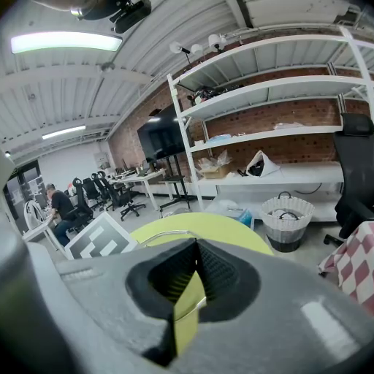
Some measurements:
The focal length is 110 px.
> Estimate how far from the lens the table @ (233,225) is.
About 0.36 m.
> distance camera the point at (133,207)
About 2.53 m.
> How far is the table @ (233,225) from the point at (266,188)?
About 1.51 m.
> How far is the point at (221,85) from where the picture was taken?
About 1.20 m.
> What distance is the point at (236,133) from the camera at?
About 1.46 m.
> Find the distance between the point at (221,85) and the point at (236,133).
About 0.76 m.
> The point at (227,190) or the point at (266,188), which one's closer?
The point at (266,188).
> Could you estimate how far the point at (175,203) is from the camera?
About 2.35 m.
